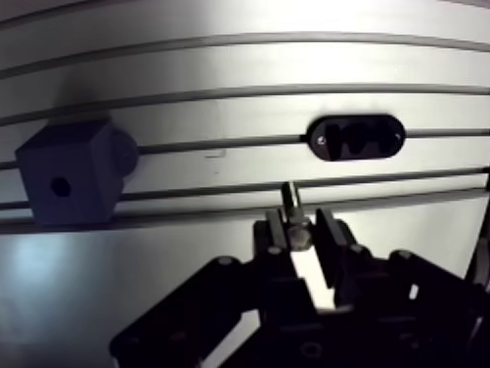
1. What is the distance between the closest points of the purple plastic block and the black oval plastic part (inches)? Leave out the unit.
6.4
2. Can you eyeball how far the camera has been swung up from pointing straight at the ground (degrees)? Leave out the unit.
25
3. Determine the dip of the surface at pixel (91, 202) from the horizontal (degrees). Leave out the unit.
1
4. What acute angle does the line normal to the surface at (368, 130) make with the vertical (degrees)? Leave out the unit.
60
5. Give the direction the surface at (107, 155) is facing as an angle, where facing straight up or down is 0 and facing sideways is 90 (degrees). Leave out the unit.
87
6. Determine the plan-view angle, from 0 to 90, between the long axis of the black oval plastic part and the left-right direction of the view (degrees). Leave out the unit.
2
